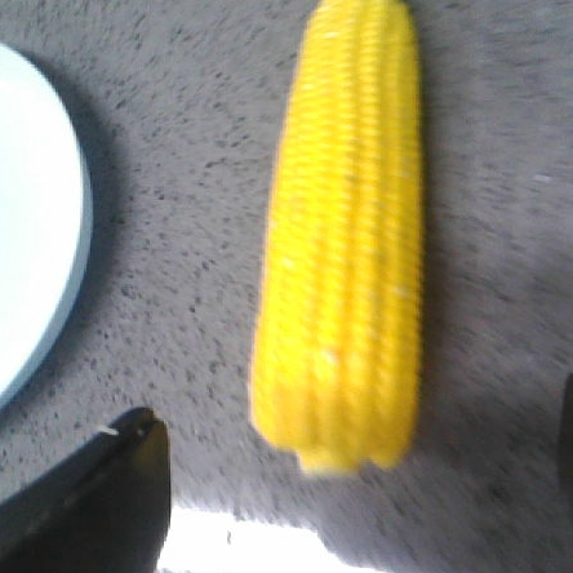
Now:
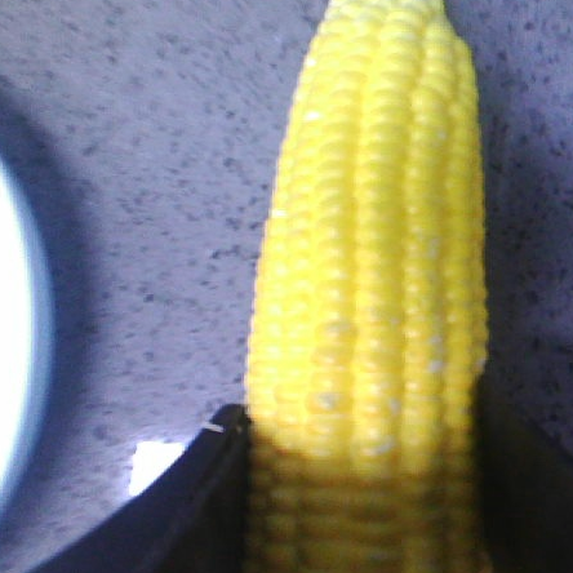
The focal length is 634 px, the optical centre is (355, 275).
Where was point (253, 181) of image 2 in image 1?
[234, 115]
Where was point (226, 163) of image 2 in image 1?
[215, 105]
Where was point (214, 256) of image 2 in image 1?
[208, 166]
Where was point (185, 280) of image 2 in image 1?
[187, 183]
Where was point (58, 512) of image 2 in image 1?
[94, 346]
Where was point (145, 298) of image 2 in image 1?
[158, 197]
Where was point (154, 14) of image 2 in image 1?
[167, 16]
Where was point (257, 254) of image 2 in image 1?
[237, 163]
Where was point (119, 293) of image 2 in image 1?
[140, 196]
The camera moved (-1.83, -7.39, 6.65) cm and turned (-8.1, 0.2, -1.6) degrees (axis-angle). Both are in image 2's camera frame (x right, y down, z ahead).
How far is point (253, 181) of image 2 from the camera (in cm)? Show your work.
Match in image 1: (234, 115)
Lens distortion: small
With the camera's turn undone = (234, 115) rotated by (8.1, -0.2, 1.6) degrees = (232, 12)
Disparity in y = 12 - 181 = -169 px
Pixels from centre = 12 - 275 = -263 px
Depth = (focal length * move down - pixels from centre * move ahead) / disparity = (634 * (-7.39) - (-263) * 6.65) / (-169) = (-4685.26 - (-1748.95)) / (-169) = -2936.31 / (-169) = 17.4 cm
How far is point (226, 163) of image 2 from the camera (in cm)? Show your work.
Match in image 1: (215, 105)
Lens distortion: small
With the camera's turn undone = (215, 105) rotated by (8.1, -0.2, 1.6) degrees = (212, 0)
Disparity in y = 0 - 163 = -163 px
Pixels from centre = 0 - 275 = -275 px
Depth = (focal length * move down - pixels from centre * move ahead) / disparity = (634 * (-7.39) - (-275) * 6.65) / (-163) = (-4685.26 - (-1828.75)) / (-163) = -2856.51 / (-163) = 17.5 cm
